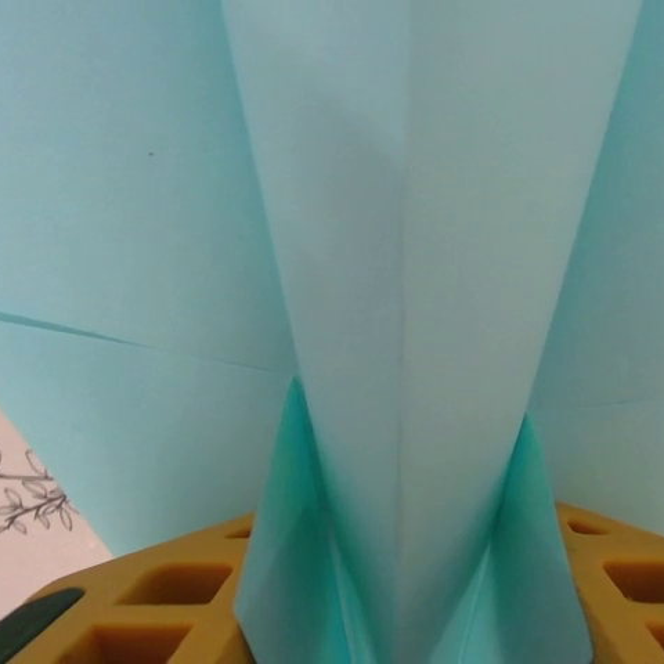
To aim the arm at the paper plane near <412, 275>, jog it 0.0 inches to the left and 1.9 inches up.
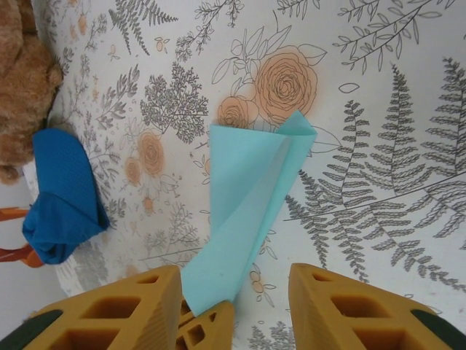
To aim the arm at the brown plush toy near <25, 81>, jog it 9.5 inches to the left and 0.9 inches up.
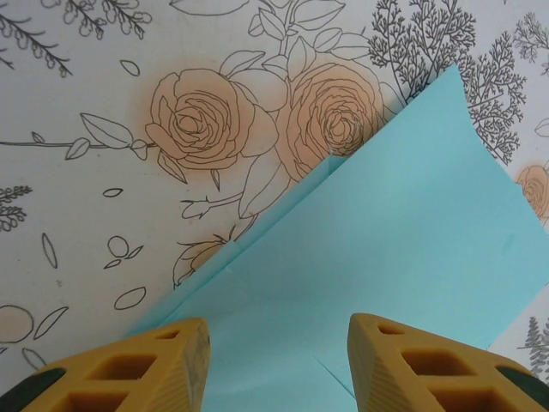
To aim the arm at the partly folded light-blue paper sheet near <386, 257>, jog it 1.5 inches to the right and 0.2 inches up.
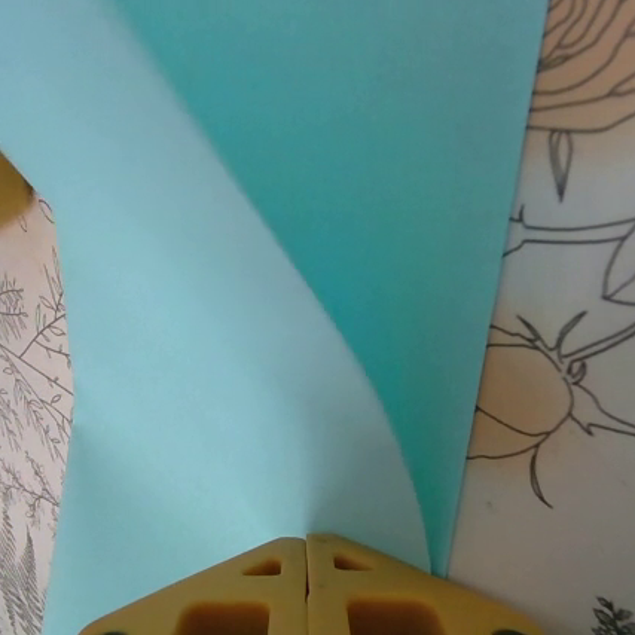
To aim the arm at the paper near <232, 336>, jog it 0.5 inches to the left and 1.4 inches up.
